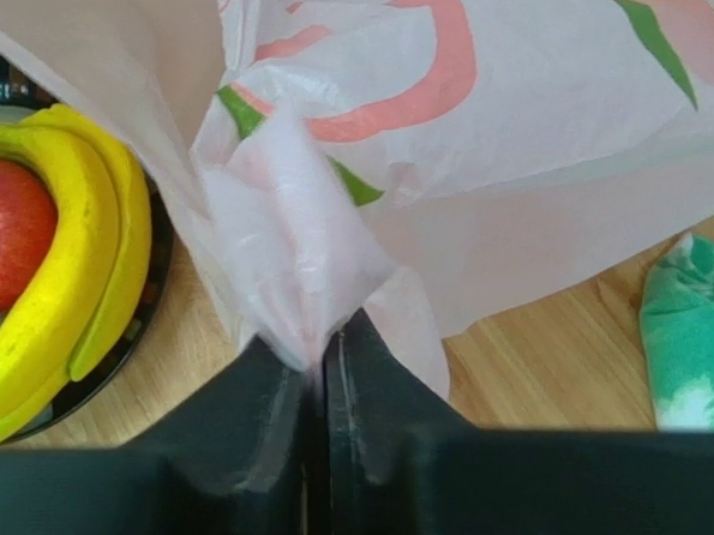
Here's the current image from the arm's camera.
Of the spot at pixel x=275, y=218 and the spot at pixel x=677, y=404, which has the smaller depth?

spot at pixel x=275, y=218

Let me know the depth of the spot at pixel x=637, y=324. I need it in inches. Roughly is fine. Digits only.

16

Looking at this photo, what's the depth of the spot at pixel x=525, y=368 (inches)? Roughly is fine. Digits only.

16

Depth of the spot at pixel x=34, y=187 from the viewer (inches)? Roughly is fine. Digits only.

15

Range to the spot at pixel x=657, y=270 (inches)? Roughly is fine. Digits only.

16

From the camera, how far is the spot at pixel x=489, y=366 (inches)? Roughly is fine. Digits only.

16

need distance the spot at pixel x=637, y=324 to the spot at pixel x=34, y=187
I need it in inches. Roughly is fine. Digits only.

12

